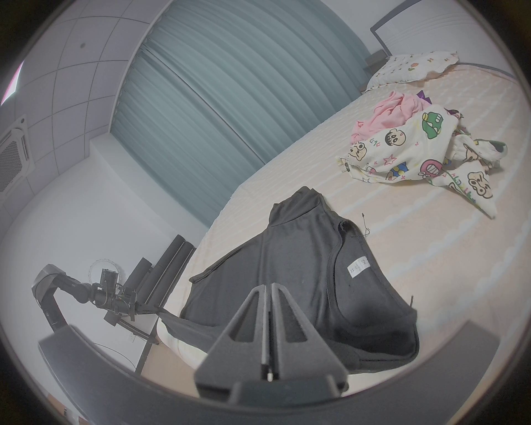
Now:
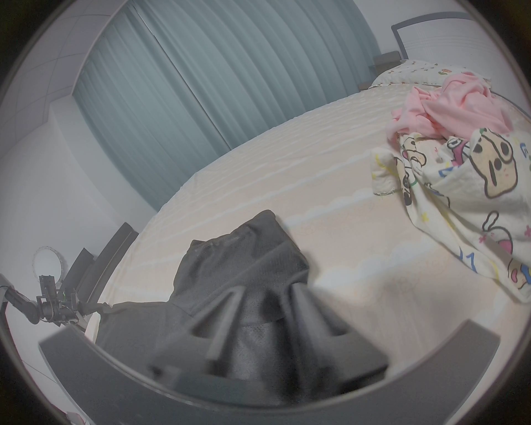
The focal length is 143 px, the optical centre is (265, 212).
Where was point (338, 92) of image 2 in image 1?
[342, 99]
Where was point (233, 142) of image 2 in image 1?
[265, 157]
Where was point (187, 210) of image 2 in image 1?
[252, 204]
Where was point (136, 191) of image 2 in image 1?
[185, 208]
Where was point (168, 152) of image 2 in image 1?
[211, 172]
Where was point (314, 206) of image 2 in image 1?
[321, 181]
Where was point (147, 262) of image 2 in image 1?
[233, 234]
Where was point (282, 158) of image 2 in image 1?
[306, 165]
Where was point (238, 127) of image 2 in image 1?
[268, 144]
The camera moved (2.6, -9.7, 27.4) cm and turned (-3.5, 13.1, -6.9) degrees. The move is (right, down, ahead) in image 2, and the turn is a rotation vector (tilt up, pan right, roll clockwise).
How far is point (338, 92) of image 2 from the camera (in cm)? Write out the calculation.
Same point in image 1: (342, 99)
Lens distortion: too large to triangulate
Estimated depth ≈ 91.2 cm
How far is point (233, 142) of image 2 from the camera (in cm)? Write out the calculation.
Same point in image 1: (265, 157)
Lens distortion: too large to triangulate
Estimated depth ≈ 126.5 cm
